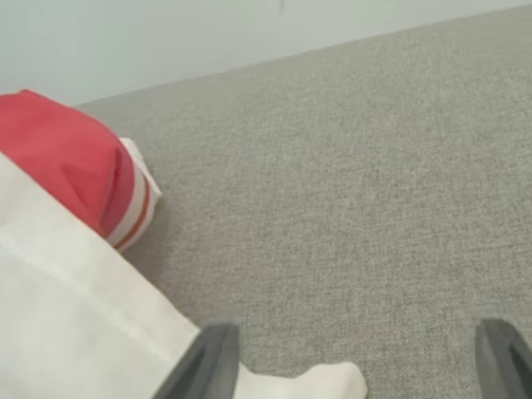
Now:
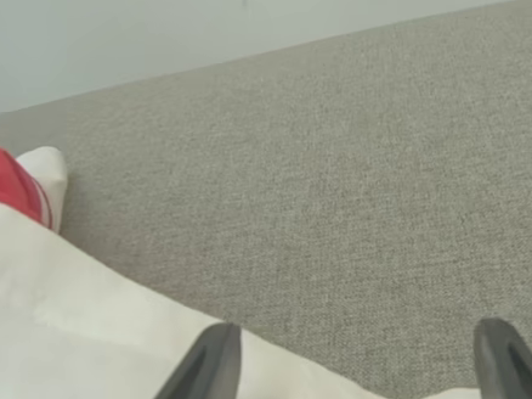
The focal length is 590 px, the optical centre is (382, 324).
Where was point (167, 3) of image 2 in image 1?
[207, 5]
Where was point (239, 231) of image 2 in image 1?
[297, 218]
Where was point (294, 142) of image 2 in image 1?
[345, 136]
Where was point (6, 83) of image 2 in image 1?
[51, 83]
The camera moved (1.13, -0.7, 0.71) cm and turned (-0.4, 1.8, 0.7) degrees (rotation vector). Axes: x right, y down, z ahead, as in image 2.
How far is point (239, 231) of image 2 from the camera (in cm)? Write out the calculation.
Match in image 1: (297, 218)
Lens distortion: small
Without the rotation = (297, 218) rotated by (0.4, -1.8, -0.7) degrees = (277, 214)
Parallax in x = 277 - 239 = 38 px
Pixels from centre = 277 - 382 = -105 px
Depth = (focal length * move right - pixels from centre * move ahead) / parallax = (590 * 1.13 - (-105) * 0.71) / 38 = (666.7 - (-74.55)) / 38 = 741.25 / 38 = 19.5 cm
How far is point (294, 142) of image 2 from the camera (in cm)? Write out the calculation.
Match in image 1: (345, 136)
Lens distortion: small
Without the rotation = (345, 136) rotated by (0.4, -1.8, -0.7) degrees = (324, 132)
Parallax in x = 324 - 294 = 30 px
Pixels from centre = 324 - 382 = -58 px
Depth = (focal length * move right - pixels from centre * move ahead) / parallax = (590 * 1.13 - (-58) * 0.71) / 30 = (666.7 - (-41.18)) / 30 = 707.88 / 30 = 23.6 cm
